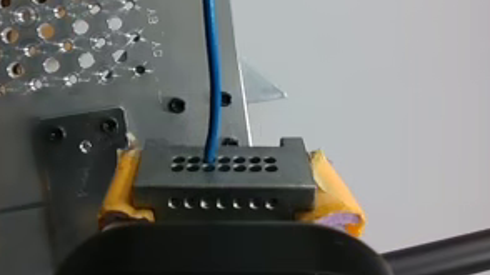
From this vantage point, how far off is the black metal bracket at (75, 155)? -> ~0.296 m.
